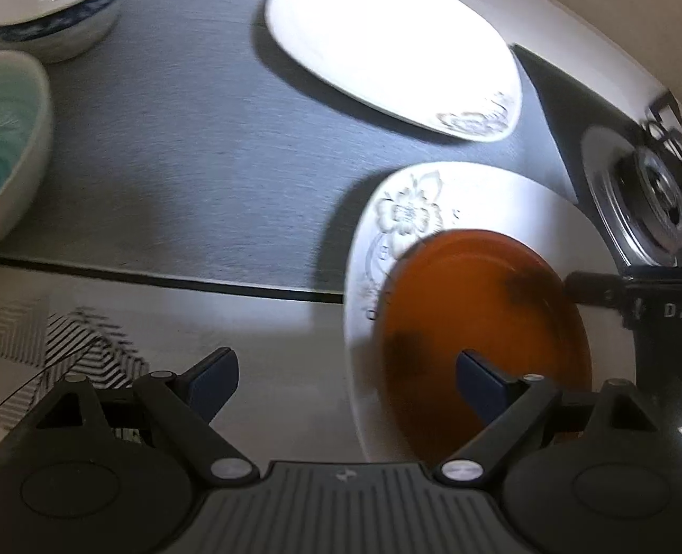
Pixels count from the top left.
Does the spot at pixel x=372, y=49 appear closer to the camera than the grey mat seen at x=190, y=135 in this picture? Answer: No
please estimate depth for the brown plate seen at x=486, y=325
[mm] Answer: 192 mm
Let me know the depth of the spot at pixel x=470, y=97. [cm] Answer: 27.0 cm
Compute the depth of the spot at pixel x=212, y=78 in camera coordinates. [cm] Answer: 21.2 cm
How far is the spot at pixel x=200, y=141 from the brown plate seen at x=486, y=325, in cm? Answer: 18.2 cm
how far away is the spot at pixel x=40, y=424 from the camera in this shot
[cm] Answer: 6.7 cm
